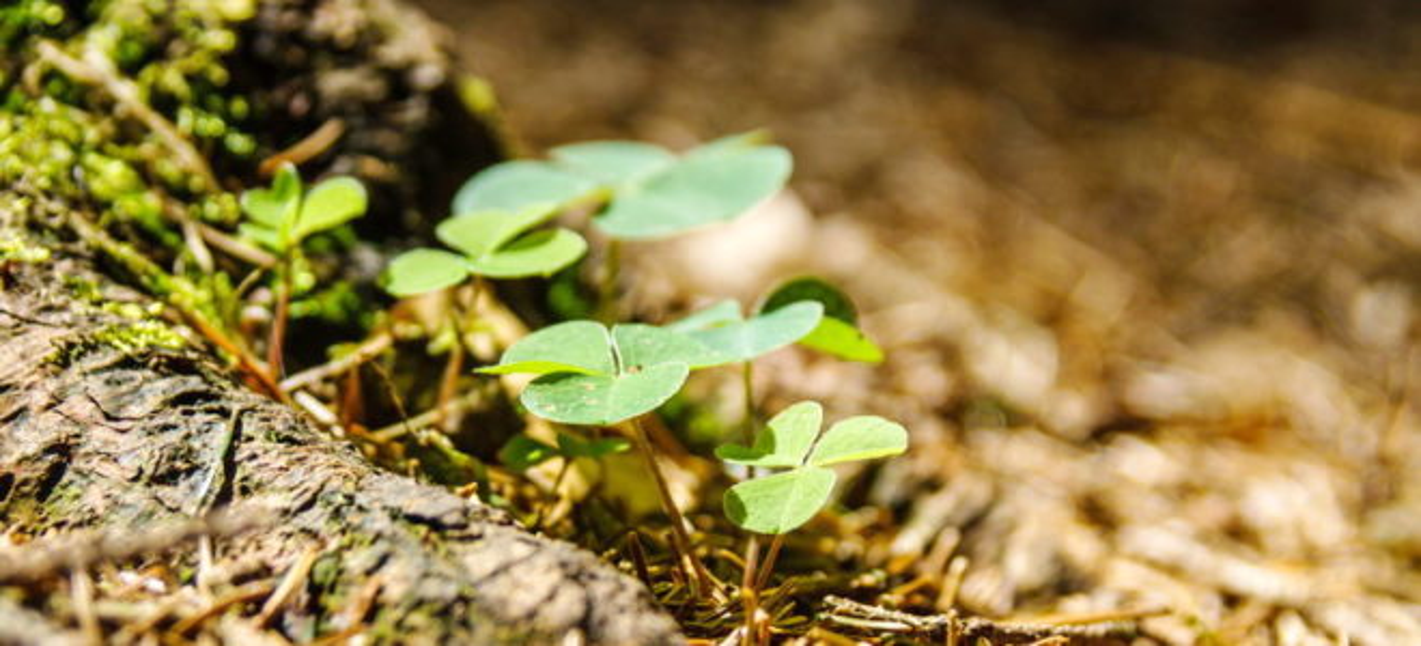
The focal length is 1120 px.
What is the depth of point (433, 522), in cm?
10.6
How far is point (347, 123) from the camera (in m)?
0.169
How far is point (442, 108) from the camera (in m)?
0.178
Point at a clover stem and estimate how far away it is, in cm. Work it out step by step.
Pixel: (670, 509)
Edge pixels: (631, 418), (705, 588)
Span in the image = sqrt((705 - 631)**2 + (588 - 418)**2) = 185 px
Physical span ~ 2.1 cm
Distance = focal length * physical span / span in the image = 1120 * 2.1 / 185 = 12.7 cm
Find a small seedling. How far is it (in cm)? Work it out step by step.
Pixel: (610, 388)
Edge pixels: (552, 326), (713, 584)
Span in the image = sqrt((713 - 552)**2 + (584 - 326)**2) = 304 px
Physical span ~ 3.3 cm
Distance = focal length * physical span / span in the image = 1120 * 3.3 / 304 = 12.2 cm
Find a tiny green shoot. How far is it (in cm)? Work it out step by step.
Pixel: (293, 229)
Edge pixels: (272, 371), (317, 184)
Span in the image = sqrt((317 - 272)**2 + (371 - 184)**2) = 192 px
Physical span ~ 2.5 cm
Distance = focal length * physical span / span in the image = 1120 * 2.5 / 192 = 14.6 cm
